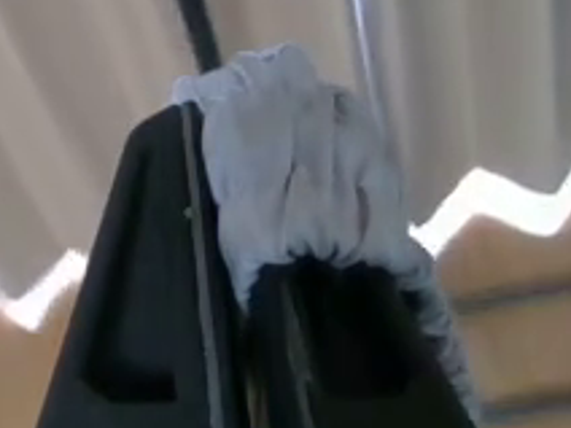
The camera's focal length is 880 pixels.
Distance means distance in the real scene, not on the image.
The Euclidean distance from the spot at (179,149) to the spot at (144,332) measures 3.3 centimetres.
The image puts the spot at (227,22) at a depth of 109.1 centimetres.
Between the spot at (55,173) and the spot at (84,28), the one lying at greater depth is the spot at (55,173).
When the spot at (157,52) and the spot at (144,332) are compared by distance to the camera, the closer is the spot at (144,332).
